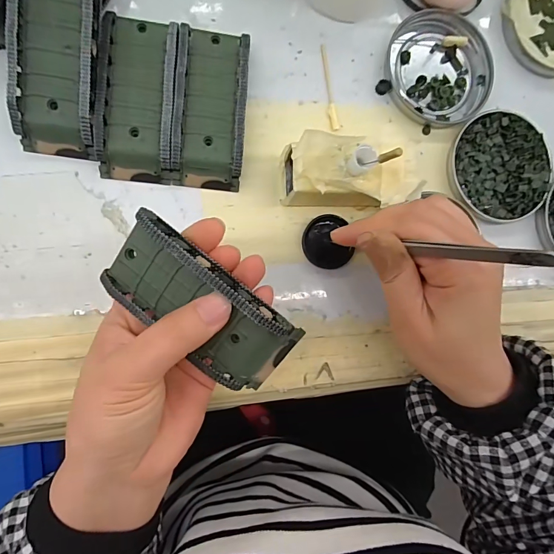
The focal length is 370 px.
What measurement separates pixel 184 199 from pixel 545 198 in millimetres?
260

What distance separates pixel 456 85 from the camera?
0.29 m

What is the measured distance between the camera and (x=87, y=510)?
0.572 feet

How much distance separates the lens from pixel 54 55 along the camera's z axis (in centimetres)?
21.8

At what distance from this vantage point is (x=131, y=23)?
238 millimetres

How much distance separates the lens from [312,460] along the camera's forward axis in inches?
14.63

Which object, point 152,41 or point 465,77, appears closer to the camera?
point 152,41

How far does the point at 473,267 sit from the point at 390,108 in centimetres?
14.7

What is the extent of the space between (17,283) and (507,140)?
0.35 metres

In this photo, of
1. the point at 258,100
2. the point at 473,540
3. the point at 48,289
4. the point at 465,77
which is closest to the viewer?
the point at 48,289

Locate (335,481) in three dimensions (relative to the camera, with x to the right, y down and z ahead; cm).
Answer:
(5.2, 18.6, 32.3)

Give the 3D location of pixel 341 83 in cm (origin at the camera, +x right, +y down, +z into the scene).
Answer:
(4.4, -13.3, 27.2)

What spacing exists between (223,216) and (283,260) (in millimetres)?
49

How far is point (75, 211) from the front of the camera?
0.23m

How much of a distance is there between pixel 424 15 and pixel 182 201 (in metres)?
0.21

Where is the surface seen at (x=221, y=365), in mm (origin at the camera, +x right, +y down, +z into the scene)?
(-28, 45, 180)

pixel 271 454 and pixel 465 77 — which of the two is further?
pixel 271 454

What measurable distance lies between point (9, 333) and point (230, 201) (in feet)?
0.52

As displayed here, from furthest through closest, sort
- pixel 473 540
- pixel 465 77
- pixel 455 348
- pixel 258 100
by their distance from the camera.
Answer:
pixel 473 540, pixel 465 77, pixel 258 100, pixel 455 348

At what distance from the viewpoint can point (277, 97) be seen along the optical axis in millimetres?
263

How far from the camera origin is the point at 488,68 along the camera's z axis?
288mm

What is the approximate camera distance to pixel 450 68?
0.945ft

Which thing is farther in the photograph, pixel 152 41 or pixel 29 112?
pixel 152 41
